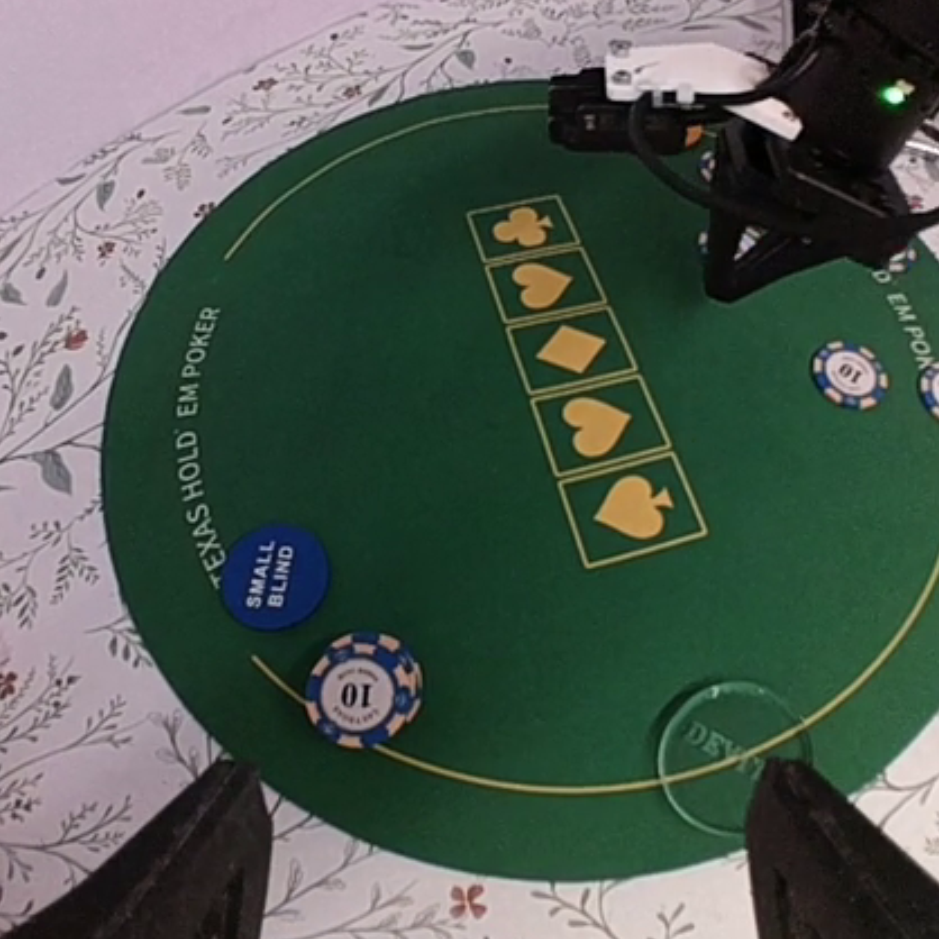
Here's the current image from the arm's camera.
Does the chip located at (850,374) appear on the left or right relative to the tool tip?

right

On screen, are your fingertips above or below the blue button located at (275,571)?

below

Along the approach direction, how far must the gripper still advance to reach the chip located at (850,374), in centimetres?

around 27.4 centimetres

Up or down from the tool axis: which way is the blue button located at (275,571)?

down

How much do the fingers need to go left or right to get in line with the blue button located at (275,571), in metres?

left: 0.099 metres

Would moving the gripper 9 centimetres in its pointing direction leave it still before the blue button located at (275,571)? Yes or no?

yes

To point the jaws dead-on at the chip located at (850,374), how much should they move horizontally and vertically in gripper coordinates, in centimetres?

right: 17.4 centimetres, down: 4.9 centimetres

